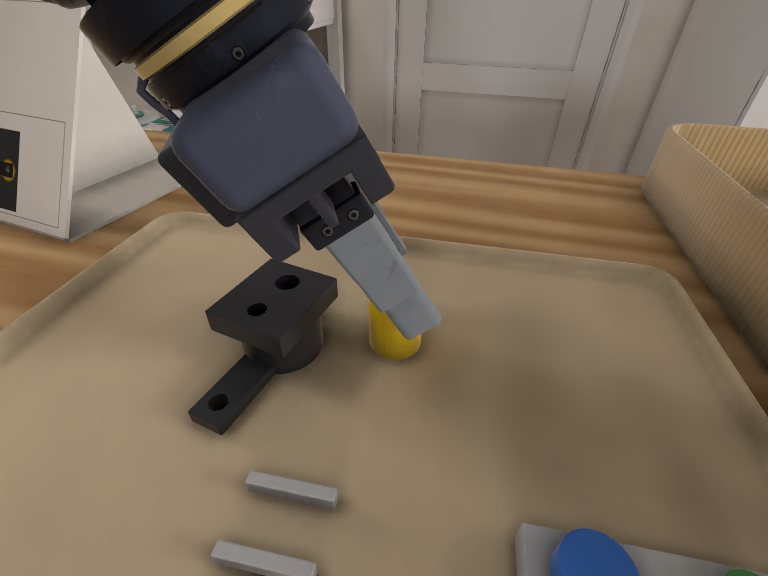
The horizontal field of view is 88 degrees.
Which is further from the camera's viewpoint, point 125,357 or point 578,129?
point 578,129

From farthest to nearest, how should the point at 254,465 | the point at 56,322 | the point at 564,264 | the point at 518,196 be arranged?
1. the point at 518,196
2. the point at 564,264
3. the point at 56,322
4. the point at 254,465

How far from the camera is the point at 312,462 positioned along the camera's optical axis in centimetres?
18.7

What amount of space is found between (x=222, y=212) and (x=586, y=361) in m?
0.216

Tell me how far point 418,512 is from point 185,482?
104 mm

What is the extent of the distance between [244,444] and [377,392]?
7.2 centimetres

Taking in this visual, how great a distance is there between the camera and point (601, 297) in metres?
0.289

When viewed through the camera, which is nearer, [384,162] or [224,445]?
[224,445]

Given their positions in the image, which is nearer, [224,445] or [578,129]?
[224,445]

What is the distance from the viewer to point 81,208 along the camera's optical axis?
0.384 m

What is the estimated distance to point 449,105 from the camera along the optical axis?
1.678 meters

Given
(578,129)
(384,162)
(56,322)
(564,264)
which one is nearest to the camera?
(56,322)

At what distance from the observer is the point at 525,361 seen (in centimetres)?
23.9

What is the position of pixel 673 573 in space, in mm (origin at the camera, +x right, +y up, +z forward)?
(104, -102, 142)

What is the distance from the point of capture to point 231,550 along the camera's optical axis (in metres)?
0.151

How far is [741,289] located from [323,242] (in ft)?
0.956

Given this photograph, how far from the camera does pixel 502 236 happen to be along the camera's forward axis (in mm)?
363

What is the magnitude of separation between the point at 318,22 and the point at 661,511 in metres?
1.603

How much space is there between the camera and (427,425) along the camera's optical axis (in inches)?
8.02

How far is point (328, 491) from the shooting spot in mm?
169

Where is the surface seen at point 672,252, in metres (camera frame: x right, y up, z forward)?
(0.251, 0.031, 0.347)

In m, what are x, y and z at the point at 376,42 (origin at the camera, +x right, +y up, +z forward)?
(-0.030, 0.967, 1.569)

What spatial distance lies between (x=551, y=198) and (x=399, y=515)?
14.47 inches
